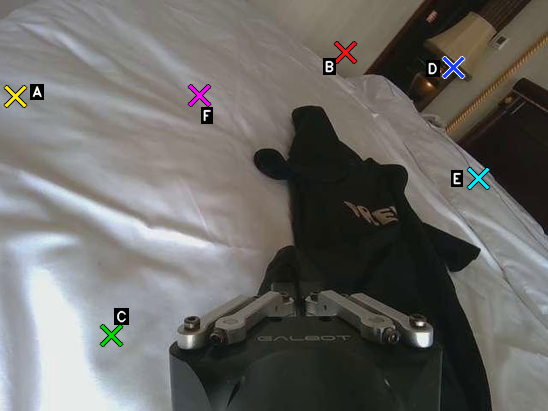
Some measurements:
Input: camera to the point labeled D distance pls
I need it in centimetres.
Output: That's 235.0 centimeters.
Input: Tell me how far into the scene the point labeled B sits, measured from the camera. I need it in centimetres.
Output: Depth: 349.6 centimeters.
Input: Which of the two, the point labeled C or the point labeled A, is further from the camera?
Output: The point labeled A is deeper.
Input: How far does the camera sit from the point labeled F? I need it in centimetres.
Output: It's 49.8 centimeters away.
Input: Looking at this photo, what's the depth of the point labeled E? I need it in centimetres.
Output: 109.0 centimeters or so.
